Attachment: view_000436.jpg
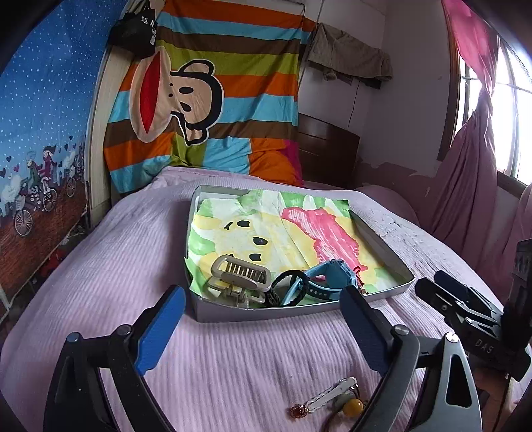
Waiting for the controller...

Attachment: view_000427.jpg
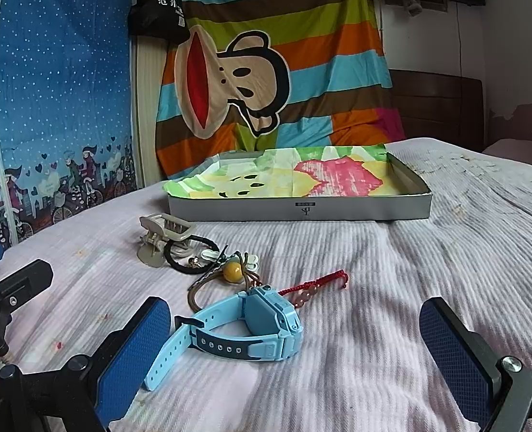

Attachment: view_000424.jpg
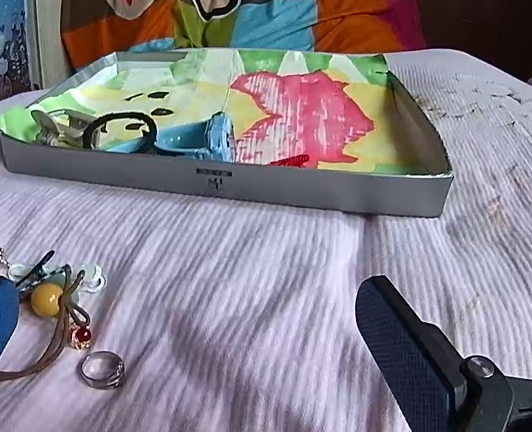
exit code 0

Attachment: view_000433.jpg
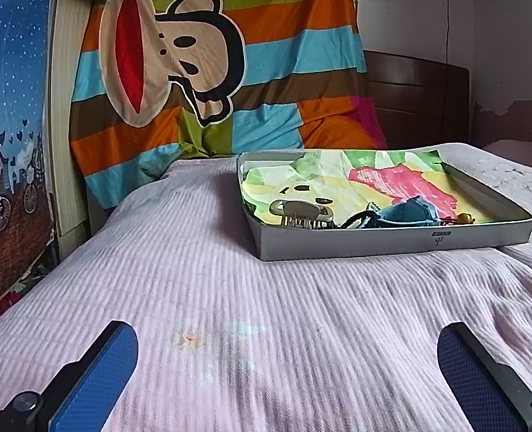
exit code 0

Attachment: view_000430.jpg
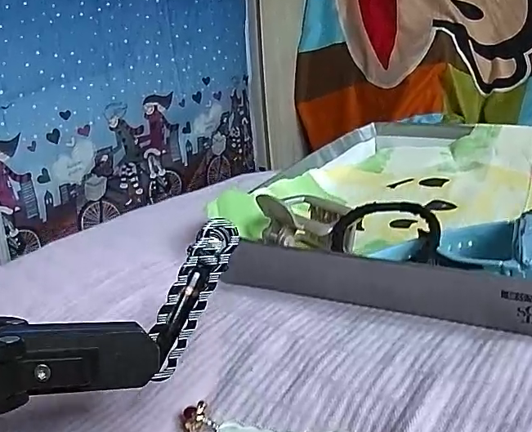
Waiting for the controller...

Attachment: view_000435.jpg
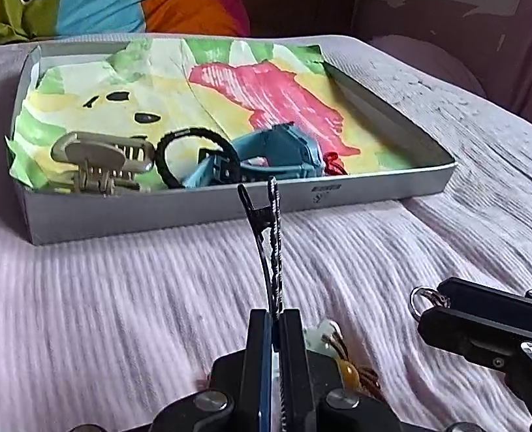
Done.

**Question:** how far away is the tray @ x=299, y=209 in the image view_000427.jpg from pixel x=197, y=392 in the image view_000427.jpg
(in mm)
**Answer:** 245 mm.

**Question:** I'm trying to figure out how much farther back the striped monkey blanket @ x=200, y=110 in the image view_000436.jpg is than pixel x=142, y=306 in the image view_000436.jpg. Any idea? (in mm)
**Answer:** 997 mm.

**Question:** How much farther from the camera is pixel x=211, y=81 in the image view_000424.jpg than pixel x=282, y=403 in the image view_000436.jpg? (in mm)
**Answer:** 321 mm.

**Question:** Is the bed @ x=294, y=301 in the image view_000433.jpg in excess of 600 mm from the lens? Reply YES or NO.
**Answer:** NO.

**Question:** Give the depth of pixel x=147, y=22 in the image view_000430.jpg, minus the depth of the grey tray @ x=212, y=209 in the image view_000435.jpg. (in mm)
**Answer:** 815 mm.

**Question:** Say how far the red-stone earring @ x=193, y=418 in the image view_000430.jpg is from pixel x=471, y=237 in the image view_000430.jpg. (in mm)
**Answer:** 167 mm.

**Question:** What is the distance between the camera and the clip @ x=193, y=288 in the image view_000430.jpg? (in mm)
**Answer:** 166 mm.

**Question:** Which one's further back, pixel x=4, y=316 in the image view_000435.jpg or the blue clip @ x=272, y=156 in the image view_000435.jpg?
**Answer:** The blue clip @ x=272, y=156 in the image view_000435.jpg.

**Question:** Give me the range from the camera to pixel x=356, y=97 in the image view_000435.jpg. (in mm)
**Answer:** 450 mm.

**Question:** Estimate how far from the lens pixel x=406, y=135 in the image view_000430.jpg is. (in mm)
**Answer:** 458 mm.

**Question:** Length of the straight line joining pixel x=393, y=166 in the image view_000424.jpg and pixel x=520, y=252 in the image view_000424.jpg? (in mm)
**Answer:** 139 mm.

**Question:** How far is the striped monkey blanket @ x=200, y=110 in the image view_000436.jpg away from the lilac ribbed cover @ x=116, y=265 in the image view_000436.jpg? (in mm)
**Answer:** 1321 mm.

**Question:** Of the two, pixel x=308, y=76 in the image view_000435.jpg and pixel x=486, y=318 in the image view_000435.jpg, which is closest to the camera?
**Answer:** Pixel x=486, y=318 in the image view_000435.jpg.

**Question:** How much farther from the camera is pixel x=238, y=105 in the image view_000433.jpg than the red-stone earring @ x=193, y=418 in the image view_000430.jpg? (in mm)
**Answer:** 1275 mm.

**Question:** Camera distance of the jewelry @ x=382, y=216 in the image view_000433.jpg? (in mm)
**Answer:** 373 mm.

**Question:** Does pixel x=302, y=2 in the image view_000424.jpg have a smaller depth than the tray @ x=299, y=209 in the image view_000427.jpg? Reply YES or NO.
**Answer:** NO.

